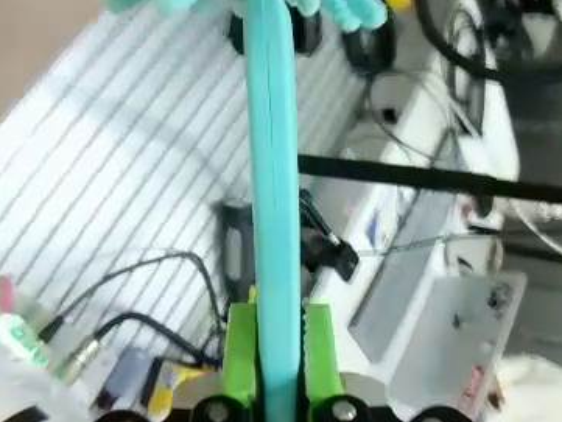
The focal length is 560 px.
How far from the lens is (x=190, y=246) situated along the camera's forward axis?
75.8 centimetres

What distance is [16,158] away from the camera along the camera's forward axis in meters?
0.542

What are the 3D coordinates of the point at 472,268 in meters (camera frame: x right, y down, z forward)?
(0.419, 0.127, 1.179)

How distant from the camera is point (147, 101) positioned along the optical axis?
66.4cm

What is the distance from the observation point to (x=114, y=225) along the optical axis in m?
0.652

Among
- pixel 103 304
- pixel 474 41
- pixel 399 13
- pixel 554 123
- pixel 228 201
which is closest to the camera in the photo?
pixel 103 304

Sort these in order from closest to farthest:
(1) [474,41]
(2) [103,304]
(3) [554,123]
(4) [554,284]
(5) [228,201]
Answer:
(2) [103,304]
(5) [228,201]
(1) [474,41]
(4) [554,284]
(3) [554,123]

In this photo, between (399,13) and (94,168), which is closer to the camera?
(94,168)

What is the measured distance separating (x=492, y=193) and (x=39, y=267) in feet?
1.565

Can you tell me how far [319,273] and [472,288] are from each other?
0.388 m

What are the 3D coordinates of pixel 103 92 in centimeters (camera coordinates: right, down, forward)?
(-20.4, -13.6, 61.5)

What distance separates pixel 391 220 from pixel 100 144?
0.543 meters

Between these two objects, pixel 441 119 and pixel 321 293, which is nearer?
pixel 321 293

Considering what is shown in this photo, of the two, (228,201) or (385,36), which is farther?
(385,36)

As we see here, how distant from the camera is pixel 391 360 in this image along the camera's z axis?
106.9cm

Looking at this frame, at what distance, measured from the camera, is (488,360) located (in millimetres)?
945

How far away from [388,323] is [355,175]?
19.24 inches

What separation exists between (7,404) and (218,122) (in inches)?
18.51

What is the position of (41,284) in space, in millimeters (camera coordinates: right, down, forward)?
(-264, 82, 579)

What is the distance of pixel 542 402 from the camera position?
4.864 feet

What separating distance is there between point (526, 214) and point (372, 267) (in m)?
0.609

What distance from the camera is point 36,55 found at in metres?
0.397

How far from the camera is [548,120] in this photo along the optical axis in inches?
123.32
